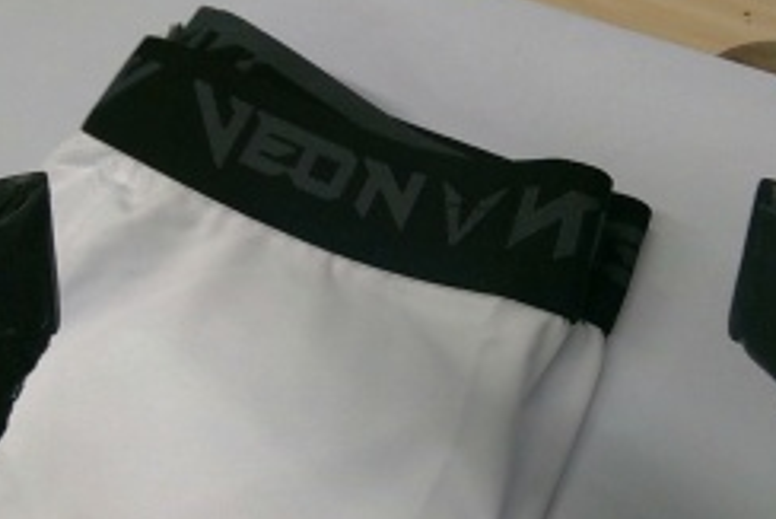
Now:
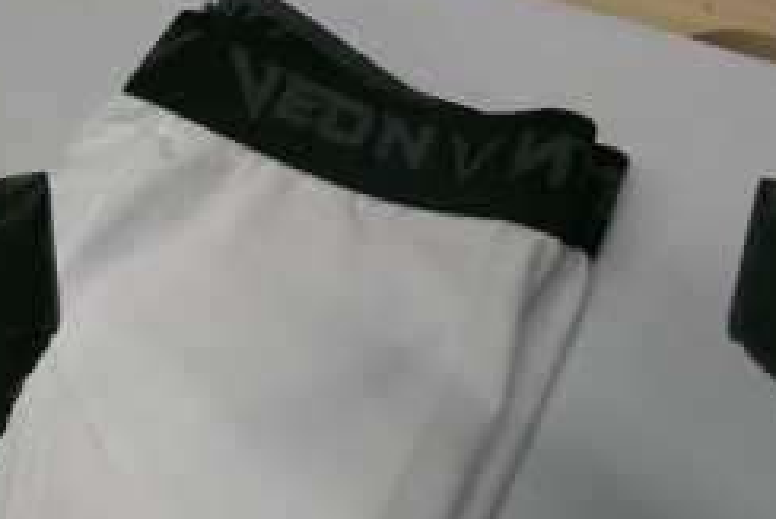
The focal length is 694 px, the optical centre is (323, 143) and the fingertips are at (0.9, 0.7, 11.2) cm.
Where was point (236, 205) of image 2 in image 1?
[199, 266]
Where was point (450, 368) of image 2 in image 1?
[437, 470]
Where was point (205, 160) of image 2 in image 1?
[165, 213]
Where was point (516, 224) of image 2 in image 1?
[515, 302]
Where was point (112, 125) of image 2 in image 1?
[67, 169]
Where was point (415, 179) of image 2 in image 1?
[400, 240]
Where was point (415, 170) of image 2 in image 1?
[400, 229]
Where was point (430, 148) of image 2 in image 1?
[419, 202]
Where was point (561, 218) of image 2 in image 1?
[567, 294]
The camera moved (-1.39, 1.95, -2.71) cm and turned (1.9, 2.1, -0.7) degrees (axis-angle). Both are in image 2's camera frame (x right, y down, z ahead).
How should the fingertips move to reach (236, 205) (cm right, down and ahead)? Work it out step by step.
Same point in image 1: (199, 266)
Lens distortion: small
Without the rotation = (199, 266) rotated by (-1.9, -2.1, 0.7) degrees = (170, 289)
Parallax in y = 289 - 205 = 84 px
Pixels from centre = 289 - 143 = 146 px
Depth = (focal length * move down - pixels from centre * move ahead) / parallax = (694 * 1.95 - 146 * (-2.71)) / 84 = (1353.3 - (-395.66)) / 84 = 1748.96 / 84 = 20.8 cm
Right of the camera = (x - centre x) * depth / focal length = (236 - 323) * 20.8 / 694 = -2.6 cm
Down from the camera = (y - centre y) * depth / focal length = (205 - 143) * 20.8 / 694 = 1.9 cm
Offset = (right, down, depth) - fingertips = (-2.6, 1.9, 20.8) - (0.9, 0.7, 11.2) = (-3.5, 1.2, 9.6) cm
Is that point where the fingertips would close? no
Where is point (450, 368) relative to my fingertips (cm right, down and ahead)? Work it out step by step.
Same point in image 1: (437, 470)
Lens distortion: small
Without the rotation = (437, 470) rotated by (-1.9, -2.1, 0.7) degrees = (408, 498)
Parallax in y = 498 - 368 = 130 px
Pixels from centre = 498 - 143 = 355 px
Depth = (focal length * move down - pixels from centre * move ahead) / parallax = (694 * 1.95 - 355 * (-2.71)) / 130 = (1353.3 - (-962.05)) / 130 = 2315.35 / 130 = 17.8 cm
Right of the camera = (x - centre x) * depth / focal length = (450 - 323) * 17.8 / 694 = 3.3 cm
Down from the camera = (y - centre y) * depth / focal length = (368 - 143) * 17.8 / 694 = 5.8 cm
Offset = (right, down, depth) - fingertips = (3.3, 5.8, 17.8) - (0.9, 0.7, 11.2) = (2.4, 5.1, 6.6) cm
Is that point where the fingertips would close? no
